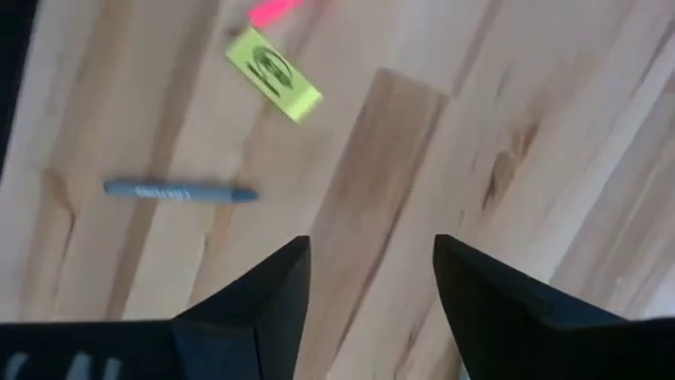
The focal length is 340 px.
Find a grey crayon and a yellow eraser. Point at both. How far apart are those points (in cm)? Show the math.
Grey crayon: pixel (179, 191), depth ≈ 19.2 cm
Yellow eraser: pixel (272, 72), depth ≈ 17.3 cm
Offset in the image plane ≈ 8.3 cm
Depth offset = 19.2 − 17.3 = 1.9 cm
Total distance = √(offset in the image plane² + depth offset²) = √(8.3² + 1.9²) = 8.5 cm
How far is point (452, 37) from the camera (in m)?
0.17
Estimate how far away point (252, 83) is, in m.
0.18
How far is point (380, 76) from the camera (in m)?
0.17
